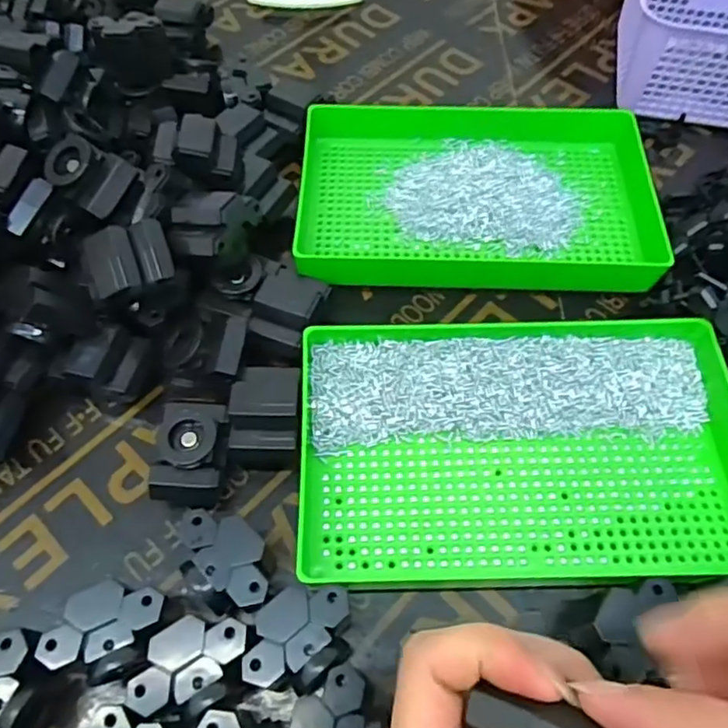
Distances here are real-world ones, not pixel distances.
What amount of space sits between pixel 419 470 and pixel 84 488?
0.198 metres

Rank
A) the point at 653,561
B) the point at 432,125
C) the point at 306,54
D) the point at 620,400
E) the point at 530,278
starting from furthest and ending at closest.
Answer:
the point at 306,54 > the point at 432,125 > the point at 530,278 > the point at 620,400 > the point at 653,561

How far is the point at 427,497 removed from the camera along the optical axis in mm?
349

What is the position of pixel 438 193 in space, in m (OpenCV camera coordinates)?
(0.053, -0.123, 0.446)

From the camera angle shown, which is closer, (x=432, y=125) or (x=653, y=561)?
(x=653, y=561)

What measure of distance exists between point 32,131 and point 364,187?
223 mm

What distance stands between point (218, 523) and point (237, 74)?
0.359m

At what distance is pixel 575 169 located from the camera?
47.1 centimetres

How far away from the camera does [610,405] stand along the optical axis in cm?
36.7

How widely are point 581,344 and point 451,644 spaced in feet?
0.792

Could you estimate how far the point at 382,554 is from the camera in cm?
33.4

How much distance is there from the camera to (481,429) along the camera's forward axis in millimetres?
363

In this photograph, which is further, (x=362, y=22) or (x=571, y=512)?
(x=362, y=22)

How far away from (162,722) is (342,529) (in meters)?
0.123

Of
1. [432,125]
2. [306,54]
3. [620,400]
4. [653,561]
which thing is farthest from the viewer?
[306,54]

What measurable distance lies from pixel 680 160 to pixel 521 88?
0.479 feet

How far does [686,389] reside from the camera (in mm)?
373

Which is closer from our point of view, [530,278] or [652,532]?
[652,532]

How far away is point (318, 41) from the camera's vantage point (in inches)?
22.28

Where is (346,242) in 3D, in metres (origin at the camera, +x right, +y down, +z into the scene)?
(-0.012, -0.087, 0.439)

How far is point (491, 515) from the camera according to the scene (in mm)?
344

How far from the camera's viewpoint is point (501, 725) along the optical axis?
0.573 feet

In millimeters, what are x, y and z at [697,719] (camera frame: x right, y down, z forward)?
(84, 89, 157)
